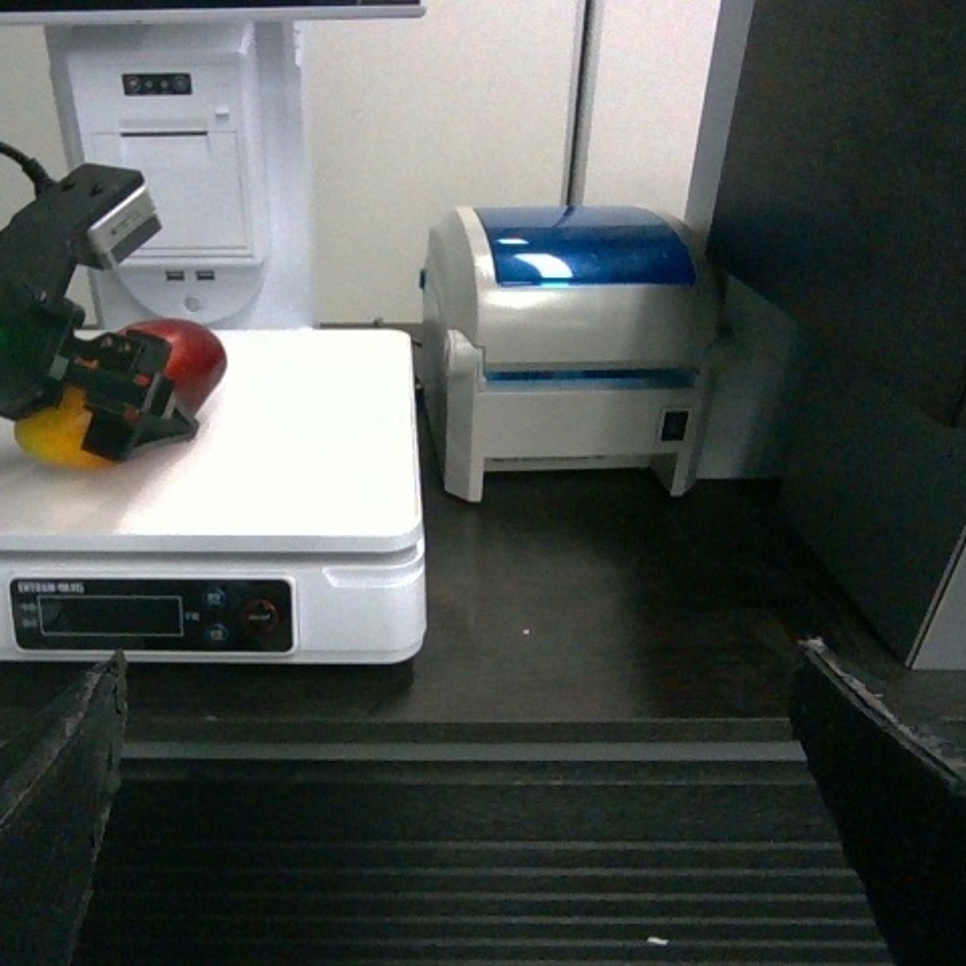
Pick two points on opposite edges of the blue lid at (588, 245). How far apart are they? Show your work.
True size ~ 11.9 cm
Endpoints: (492, 247), (683, 244)
Size in pixels = sqrt((683 - 492)**2 + (247 - 244)**2) = 191 px
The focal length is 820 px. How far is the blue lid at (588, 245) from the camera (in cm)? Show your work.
Distance = focal length * true size / size in pixels = 820 * 11.9 / 191 = 51.1 cm
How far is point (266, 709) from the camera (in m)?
0.390
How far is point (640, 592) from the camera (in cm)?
47.4
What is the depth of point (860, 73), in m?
0.341
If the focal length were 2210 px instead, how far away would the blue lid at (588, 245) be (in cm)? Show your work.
Distance = focal length * true size / size in pixels = 2210 * 11.9 / 191 = 137.7 cm
